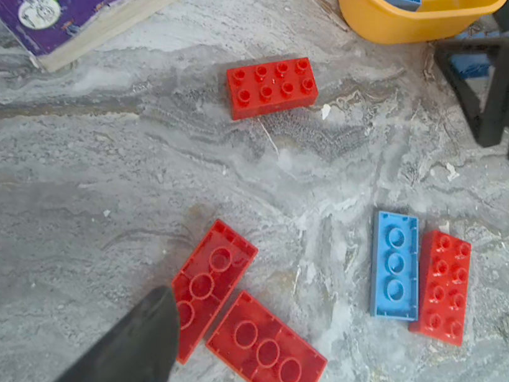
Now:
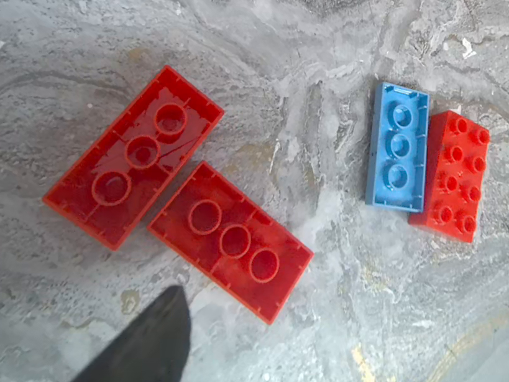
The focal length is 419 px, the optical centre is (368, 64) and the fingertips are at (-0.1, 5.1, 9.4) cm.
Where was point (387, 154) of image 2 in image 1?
[386, 271]
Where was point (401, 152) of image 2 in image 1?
[398, 268]
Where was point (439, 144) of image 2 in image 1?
[427, 259]
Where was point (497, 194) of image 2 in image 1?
[487, 299]
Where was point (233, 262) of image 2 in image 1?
[267, 371]
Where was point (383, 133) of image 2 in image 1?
[382, 253]
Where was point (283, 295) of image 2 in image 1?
out of view
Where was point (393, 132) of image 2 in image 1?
[390, 252]
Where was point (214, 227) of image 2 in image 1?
[253, 342]
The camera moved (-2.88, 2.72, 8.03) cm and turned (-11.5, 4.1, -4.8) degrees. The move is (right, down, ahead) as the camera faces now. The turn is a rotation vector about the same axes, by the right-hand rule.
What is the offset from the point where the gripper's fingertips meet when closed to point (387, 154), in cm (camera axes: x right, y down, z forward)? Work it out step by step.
In image 1: (386, 271)
Lens distortion: small
Corrected for the turn = (386, 271) rotated by (11.5, -4.1, 4.8) degrees = (343, 174)
Disparity in x = 343 - 387 = -44 px
Pixels from centre = 343 - 368 = -25 px
Depth = (focal length * move right - pixels from centre * move ahead) / disparity = (419 * (-2.88) - (-25) * 8.03) / (-44) = (-1206.72 - (-200.75)) / (-44) = -1005.97 / (-44) = 22.9 cm
Right of the camera: about 1.0 cm
Down from the camera: about 4.6 cm
From the fingertips = (right, down, depth) - fingertips = (1.0, 4.6, 22.9) - (-0.1, 5.1, 9.4) = (1.1, -0.5, 13.5) cm
Between the fingers? no
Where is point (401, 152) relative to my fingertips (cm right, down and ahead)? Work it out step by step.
In image 1: (398, 268)
Lens distortion: small
Corrected for the turn = (398, 268) rotated by (11.5, -4.1, 4.8) degrees = (354, 172)
Disparity in x = 354 - 401 = -47 px
Pixels from centre = 354 - 368 = -14 px
Depth = (focal length * move right - pixels from centre * move ahead) / disparity = (419 * (-2.88) - (-14) * 8.03) / (-47) = (-1206.72 - (-112.42)) / (-47) = -1094.3 / (-47) = 23.3 cm
Right of the camera: about 1.9 cm
Down from the camera: about 4.6 cm
From the fingertips = (right, down, depth) - fingertips = (1.9, 4.6, 23.3) - (-0.1, 5.1, 9.4) = (2.0, -0.5, 13.9) cm
Between the fingers? no
